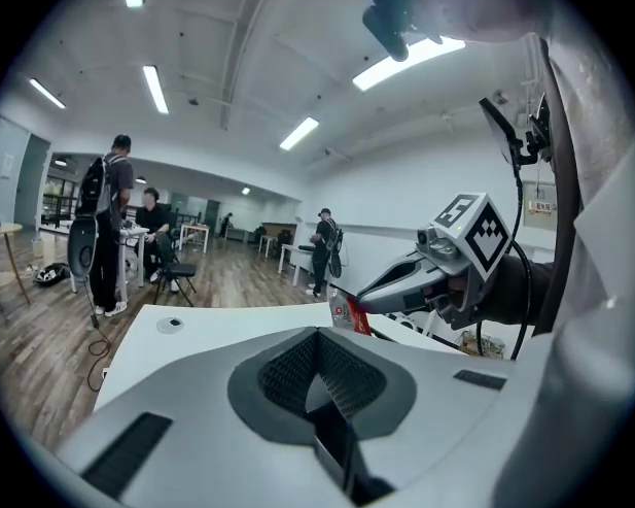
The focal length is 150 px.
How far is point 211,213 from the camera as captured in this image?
4885 mm

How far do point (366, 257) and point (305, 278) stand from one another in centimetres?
159.3

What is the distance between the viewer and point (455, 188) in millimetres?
1638

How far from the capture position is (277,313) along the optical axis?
0.47m

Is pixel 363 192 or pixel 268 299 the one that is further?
pixel 363 192

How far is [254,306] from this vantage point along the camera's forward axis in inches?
74.72

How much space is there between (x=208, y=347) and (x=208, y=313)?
134 mm

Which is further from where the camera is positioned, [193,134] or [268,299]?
[193,134]

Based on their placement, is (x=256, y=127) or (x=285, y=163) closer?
(x=256, y=127)

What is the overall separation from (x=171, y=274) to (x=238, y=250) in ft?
13.69

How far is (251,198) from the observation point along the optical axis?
18.144ft

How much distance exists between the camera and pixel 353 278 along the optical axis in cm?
311.3

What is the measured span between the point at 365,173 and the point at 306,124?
1.52m

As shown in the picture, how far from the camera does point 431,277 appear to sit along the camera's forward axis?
14.5 centimetres

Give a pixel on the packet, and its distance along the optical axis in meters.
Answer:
(346, 311), 0.179 meters

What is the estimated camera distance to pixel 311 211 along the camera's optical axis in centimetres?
437.5

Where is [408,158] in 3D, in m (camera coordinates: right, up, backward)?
(1.546, 1.626, -2.186)

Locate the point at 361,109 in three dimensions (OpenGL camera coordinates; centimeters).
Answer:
(74.4, 239.5, -197.7)
